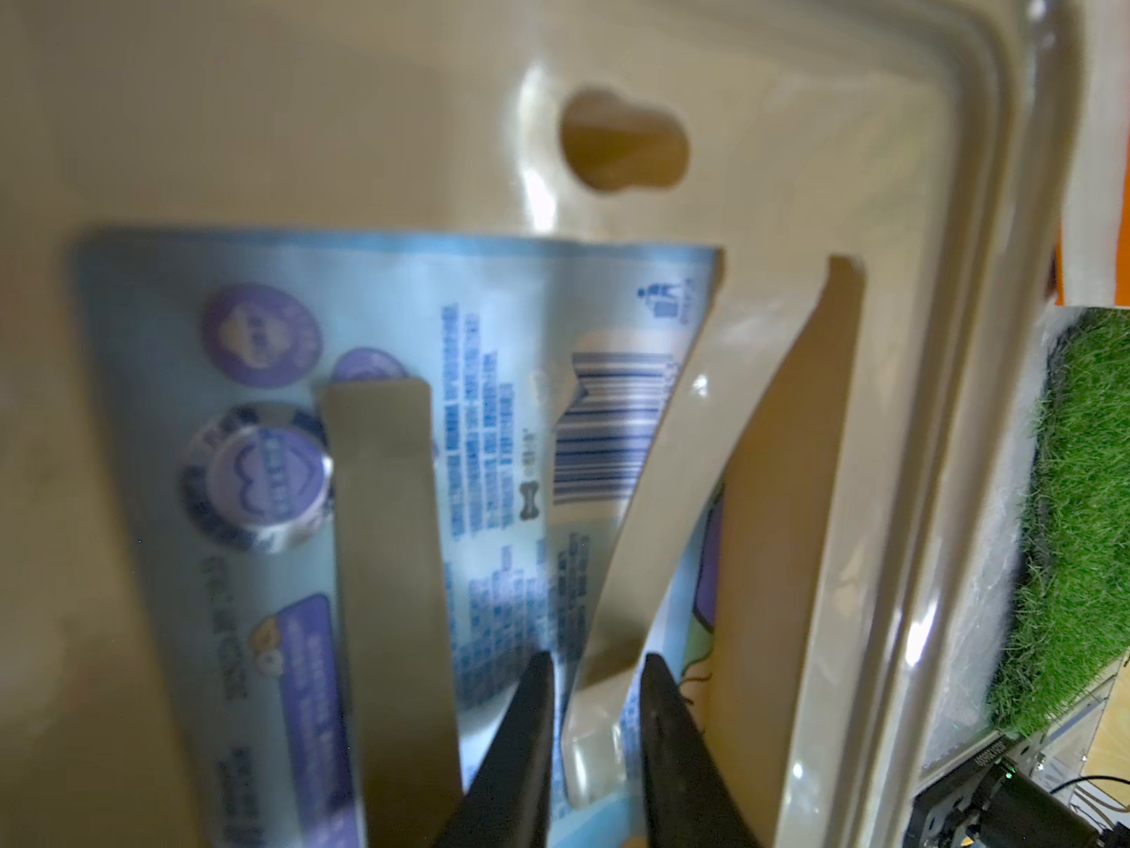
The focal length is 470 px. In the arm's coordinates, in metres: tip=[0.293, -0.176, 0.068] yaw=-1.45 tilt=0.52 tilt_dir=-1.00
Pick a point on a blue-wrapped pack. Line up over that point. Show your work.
Blue-wrapped pack: pixel (494, 439)
Going straight down, the gripper lands at: (587, 674)
Error right in the image ≈ -0.016 m
Error up in the image ≈ 0.049 m
Image right, in the arm's axes = (cos(yaw), sin(yaw)) = (cos(-1.45), sin(-1.45)) = (0.121, -0.993)
Image up, in the arm's axes = (-sin(yaw), cos(yaw)) = (0.993, 0.121)
Move = error right · image right + error up · image up = -0.016 · (0.121, -0.993) + 0.049 · (0.993, 0.121) = (0.047, 0.022) m
Goal = tip + move = (0.293, -0.176) + (0.047, 0.022) = (0.340, -0.154) m
Length of the move = √(0.047² + 0.022²) = 0.052 m
Lined up to begin with (within 0.02 m)? 0.052 ≥ 0.02, so no
